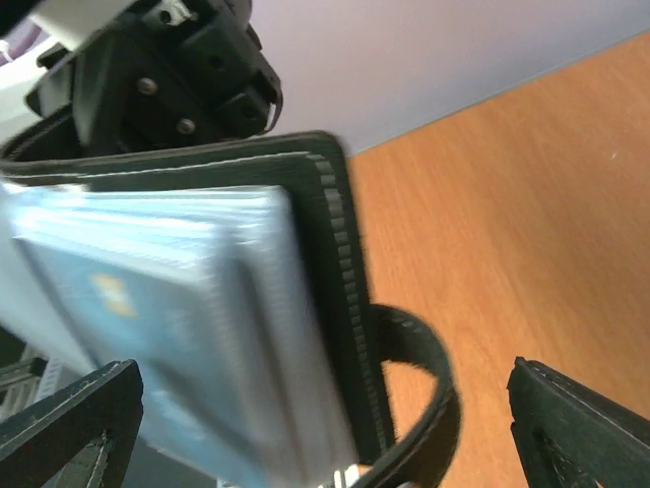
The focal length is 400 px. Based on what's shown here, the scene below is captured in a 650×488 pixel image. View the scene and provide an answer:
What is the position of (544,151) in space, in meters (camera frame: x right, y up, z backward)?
(0.302, 0.121, -0.538)

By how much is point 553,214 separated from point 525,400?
46.3 centimetres

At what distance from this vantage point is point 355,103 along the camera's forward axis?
0.706 m

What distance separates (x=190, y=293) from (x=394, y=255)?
0.476 meters

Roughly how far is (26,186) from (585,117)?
0.640m

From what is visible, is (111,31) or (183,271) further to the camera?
(111,31)

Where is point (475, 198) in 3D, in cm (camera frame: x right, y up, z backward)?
(20.8, 5.7, -53.9)

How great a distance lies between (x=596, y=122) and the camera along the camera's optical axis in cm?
53.1

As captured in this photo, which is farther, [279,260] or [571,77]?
[571,77]

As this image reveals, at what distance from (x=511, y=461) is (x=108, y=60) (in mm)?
420

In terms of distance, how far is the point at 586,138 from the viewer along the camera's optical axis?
0.523m

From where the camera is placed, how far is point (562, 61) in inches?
26.91

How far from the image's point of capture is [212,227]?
7.9 cm

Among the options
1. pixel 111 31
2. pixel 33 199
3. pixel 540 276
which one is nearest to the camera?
pixel 33 199

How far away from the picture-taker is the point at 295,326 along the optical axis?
0.294 ft

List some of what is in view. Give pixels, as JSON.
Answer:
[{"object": "holder", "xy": [336, 306]}, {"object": "credit cards", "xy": [193, 315]}]

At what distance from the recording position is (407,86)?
0.692 m

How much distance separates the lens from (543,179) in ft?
1.685
